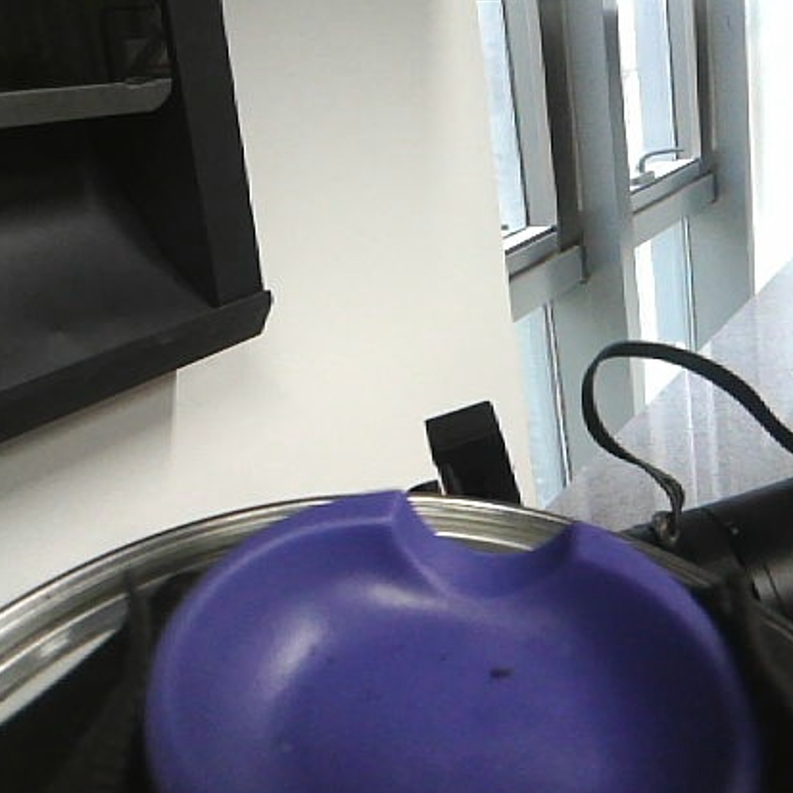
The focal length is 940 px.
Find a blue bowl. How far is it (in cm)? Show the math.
Position in the image: (383, 697)
Opposite edges: (150, 684), (742, 684)
Span in the image = 742 - 150 = 592 px
Physical span ≈ 5.7 cm
Distance = focal length × physical span / span in the image = 940 × 5.7 / 592 = 9.1 cm
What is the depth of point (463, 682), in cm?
10.0
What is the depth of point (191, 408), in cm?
54.0
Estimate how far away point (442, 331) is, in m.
0.760
